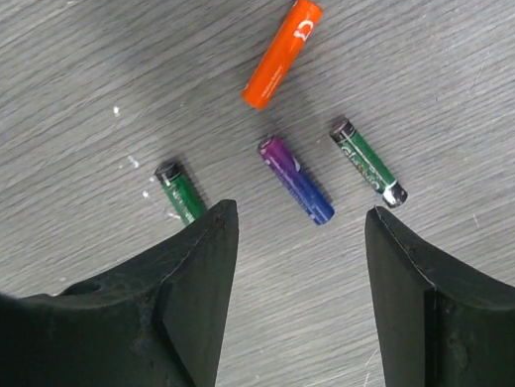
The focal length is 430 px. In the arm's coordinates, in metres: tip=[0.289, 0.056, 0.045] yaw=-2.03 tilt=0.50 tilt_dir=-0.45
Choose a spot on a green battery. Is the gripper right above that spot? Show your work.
Green battery: pixel (349, 139)
Spot straight below the gripper: (302, 180)
Gap right in the picture ≈ 0.018 m
Gap up in the picture ≈ 0.019 m
Picture right, in the arm's axes = (cos(yaw), sin(yaw)) = (cos(-2.03), sin(-2.03)) = (-0.443, -0.896)
Picture up, in the arm's axes = (-sin(yaw), cos(yaw)) = (0.896, -0.443)
Move = gap right × picture right + gap up × picture up = 0.018 × (-0.443, -0.896) + 0.019 × (0.896, -0.443) = (0.009, -0.025) m
Goal = tip + move = (0.289, 0.056) + (0.009, -0.025) = (0.298, 0.031) m
Length of the move = √(0.009² + (-0.025)²) = 0.027 m
Lined up (within 0.02 m)? 0.027 ≥ 0.02, so no
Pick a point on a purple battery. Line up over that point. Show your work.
Purple battery: pixel (276, 155)
Spot straight below the gripper: (302, 180)
Gap right in the picture ≈ -0.010 m
Gap up in the picture ≈ 0.012 m
Picture right, in the arm's axes = (cos(yaw), sin(yaw)) = (cos(-2.03), sin(-2.03)) = (-0.443, -0.896)
Picture up, in the arm's axes = (-sin(yaw), cos(yaw)) = (0.896, -0.443)
Move = gap right × picture right + gap up × picture up = -0.010 × (-0.443, -0.896) + 0.012 × (0.896, -0.443) = (0.015, 0.004) m
Goal = tip + move = (0.289, 0.056) + (0.015, 0.004) = (0.304, 0.060) m
Length of the move = √(0.015² + 0.004²) = 0.016 m
Lined up to begin with (within 0.02 m)? 0.016 < 0.02, so yes
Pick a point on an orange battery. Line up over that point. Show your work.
Orange battery: pixel (305, 13)
Spot straight below the gripper: (302, 180)
Gap right in the picture ≈ 0.001 m
Gap up in the picture ≈ 0.065 m
Picture right, in the arm's axes = (cos(yaw), sin(yaw)) = (cos(-2.03), sin(-2.03)) = (-0.443, -0.896)
Picture up, in the arm's axes = (-sin(yaw), cos(yaw)) = (0.896, -0.443)
Move = gap right × picture right + gap up × picture up = 0.001 × (-0.443, -0.896) + 0.065 × (0.896, -0.443) = (0.058, -0.030) m
Goal = tip + move = (0.289, 0.056) + (0.058, -0.030) = (0.347, 0.026) m
Length of the move = √(0.058² + (-0.030)²) = 0.065 m
Lined up to begin with (within 0.02 m)? 0.065 ≥ 0.02, so no
